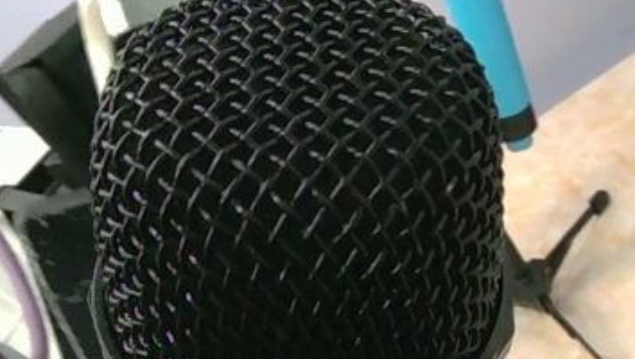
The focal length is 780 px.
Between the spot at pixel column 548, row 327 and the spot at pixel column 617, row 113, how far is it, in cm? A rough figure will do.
26 cm

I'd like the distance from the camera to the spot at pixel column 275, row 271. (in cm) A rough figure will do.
7 cm

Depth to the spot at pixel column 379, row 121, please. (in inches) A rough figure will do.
3 in

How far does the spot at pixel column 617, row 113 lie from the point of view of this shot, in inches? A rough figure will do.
30 in

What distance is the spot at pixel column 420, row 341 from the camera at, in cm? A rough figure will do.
8 cm

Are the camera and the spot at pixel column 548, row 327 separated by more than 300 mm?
yes

